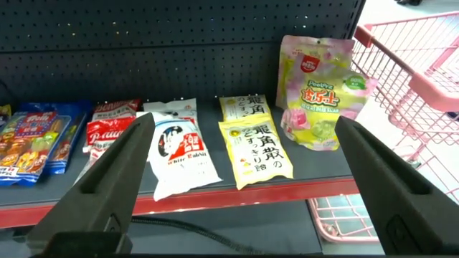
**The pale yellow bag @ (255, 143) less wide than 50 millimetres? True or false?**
false

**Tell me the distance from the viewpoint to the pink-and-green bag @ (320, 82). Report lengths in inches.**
approximately 18.6 inches

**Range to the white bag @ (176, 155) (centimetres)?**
approximately 47.7 centimetres

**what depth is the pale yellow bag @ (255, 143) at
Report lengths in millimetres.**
approximately 521 millimetres

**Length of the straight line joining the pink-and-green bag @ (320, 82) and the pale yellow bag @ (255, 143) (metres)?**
approximately 0.183 metres

